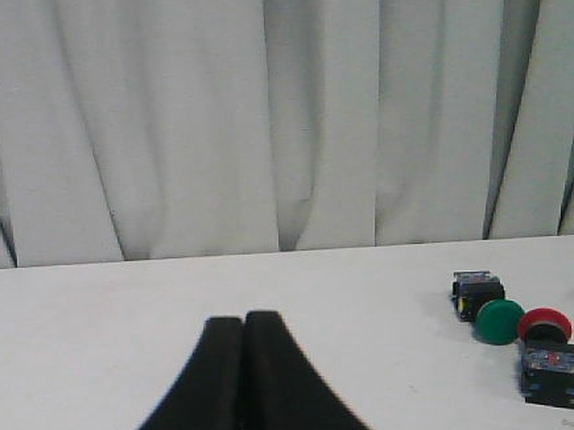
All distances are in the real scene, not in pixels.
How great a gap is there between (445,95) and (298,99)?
138mm

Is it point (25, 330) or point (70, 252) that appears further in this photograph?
point (70, 252)

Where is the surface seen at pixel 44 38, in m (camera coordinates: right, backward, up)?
(-0.217, -0.574, 0.157)

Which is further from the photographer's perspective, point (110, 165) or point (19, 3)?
point (110, 165)

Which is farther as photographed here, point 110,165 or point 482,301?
point 110,165

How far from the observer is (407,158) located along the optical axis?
65.5 cm

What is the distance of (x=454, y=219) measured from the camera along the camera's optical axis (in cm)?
68.8

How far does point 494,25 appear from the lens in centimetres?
59.9

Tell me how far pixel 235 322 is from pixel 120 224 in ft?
1.88

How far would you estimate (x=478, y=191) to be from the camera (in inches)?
26.57

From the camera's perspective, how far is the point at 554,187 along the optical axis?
677mm

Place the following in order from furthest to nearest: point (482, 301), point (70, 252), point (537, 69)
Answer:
point (70, 252) → point (537, 69) → point (482, 301)

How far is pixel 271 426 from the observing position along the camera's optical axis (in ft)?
0.27

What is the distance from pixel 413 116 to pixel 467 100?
5.1 centimetres

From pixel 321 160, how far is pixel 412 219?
120 millimetres

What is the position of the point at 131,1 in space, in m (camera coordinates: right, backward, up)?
(-0.139, -0.577, 0.190)

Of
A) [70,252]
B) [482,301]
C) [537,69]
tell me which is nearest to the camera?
[482,301]

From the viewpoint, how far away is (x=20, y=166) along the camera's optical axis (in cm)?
61.7

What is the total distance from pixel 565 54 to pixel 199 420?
24.11 inches

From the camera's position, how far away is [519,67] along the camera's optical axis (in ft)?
2.06

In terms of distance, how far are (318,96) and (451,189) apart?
171mm

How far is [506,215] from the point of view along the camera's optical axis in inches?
27.14

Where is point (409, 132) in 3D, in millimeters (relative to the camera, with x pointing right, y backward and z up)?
(120, -641, 81)
